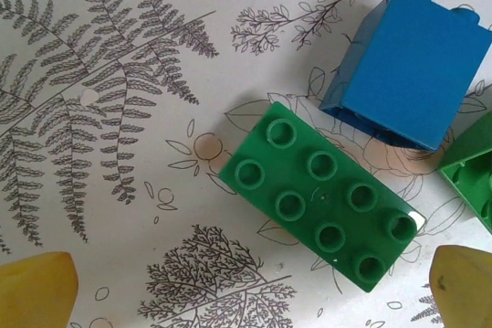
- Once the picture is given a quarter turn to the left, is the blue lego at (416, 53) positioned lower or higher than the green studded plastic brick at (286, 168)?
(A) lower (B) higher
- B
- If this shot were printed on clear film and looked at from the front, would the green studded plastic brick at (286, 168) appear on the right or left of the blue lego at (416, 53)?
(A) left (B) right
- A
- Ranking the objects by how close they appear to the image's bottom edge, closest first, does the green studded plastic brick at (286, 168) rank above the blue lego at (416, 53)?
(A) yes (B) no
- A
